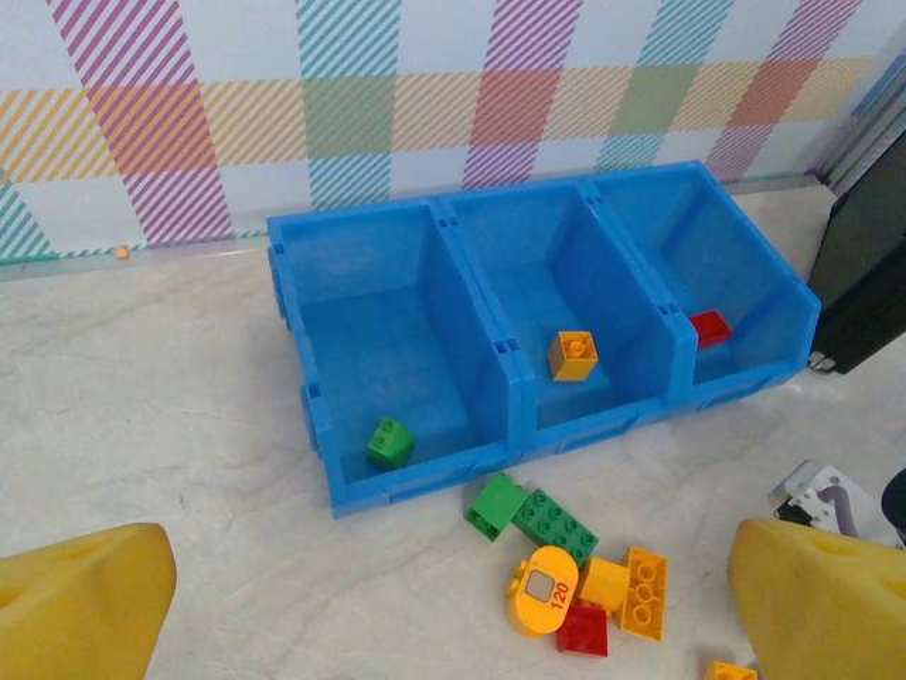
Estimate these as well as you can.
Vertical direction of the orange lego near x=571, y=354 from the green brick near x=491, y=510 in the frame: up
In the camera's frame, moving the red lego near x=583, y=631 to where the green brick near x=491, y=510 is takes 2.6in to the left, 3.2in up and 1.1in forward.
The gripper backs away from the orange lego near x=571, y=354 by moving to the left.
